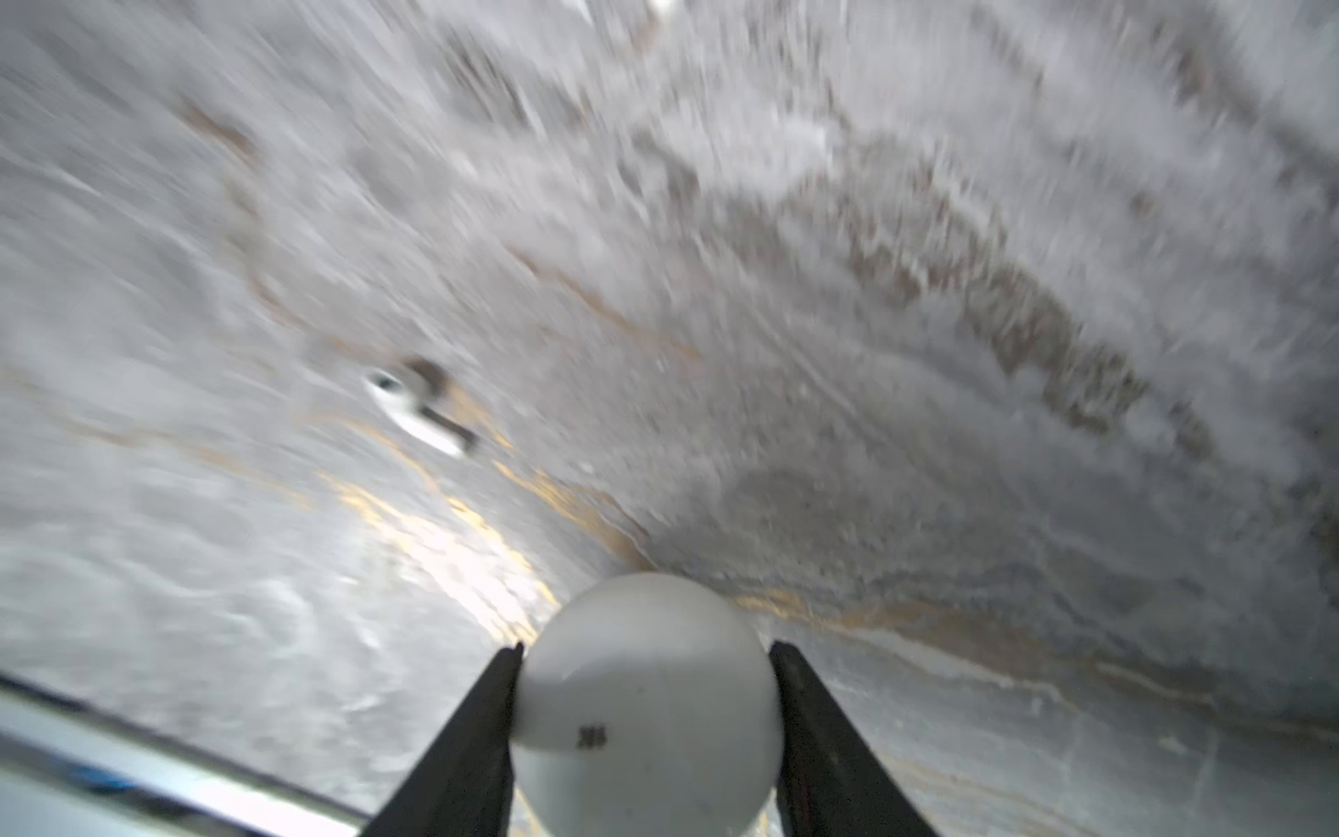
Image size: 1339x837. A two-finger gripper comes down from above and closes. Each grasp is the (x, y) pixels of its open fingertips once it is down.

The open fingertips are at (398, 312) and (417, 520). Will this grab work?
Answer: Yes

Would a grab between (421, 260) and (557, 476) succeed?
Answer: No

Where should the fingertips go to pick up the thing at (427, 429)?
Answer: [[372, 308], [471, 524]]

